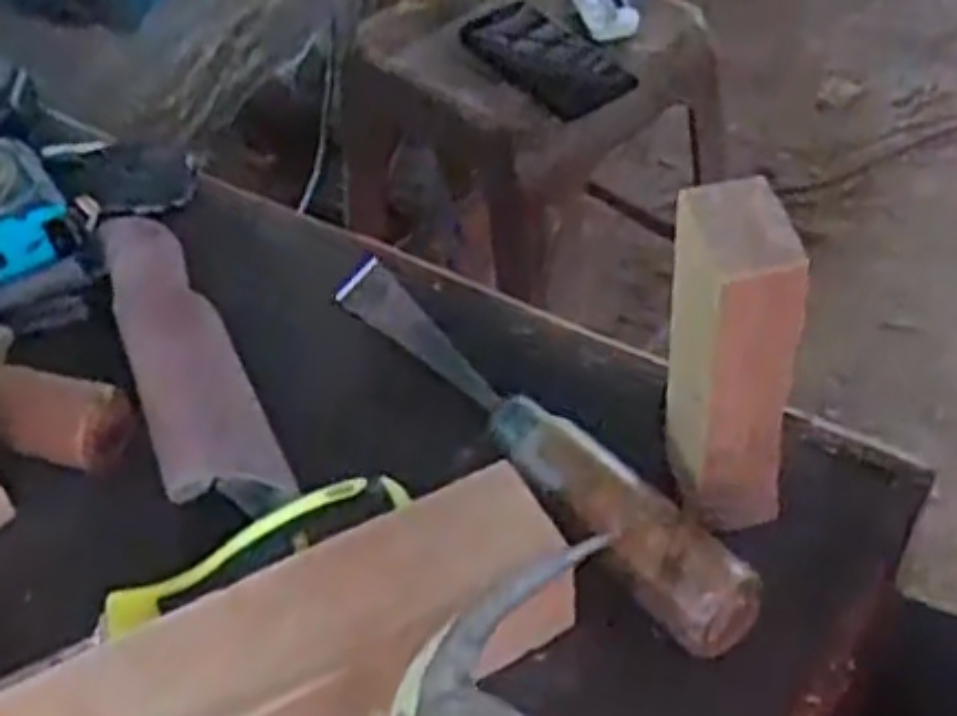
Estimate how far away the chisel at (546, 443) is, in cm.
46.1
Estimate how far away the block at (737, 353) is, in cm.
41.5
